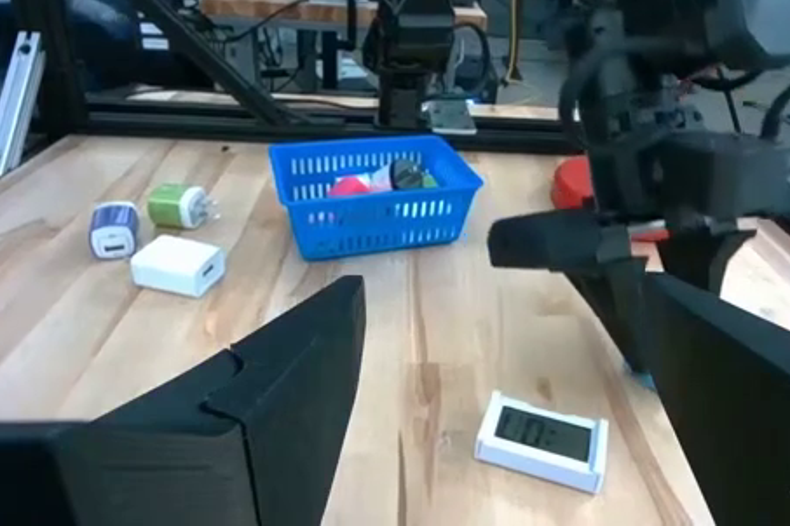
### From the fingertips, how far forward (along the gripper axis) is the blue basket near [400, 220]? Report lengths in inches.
Roughly 12.0 inches.

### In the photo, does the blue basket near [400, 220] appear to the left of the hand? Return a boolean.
True

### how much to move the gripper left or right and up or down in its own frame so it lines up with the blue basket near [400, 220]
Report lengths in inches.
Left: 2.3 inches and down: 4.1 inches.

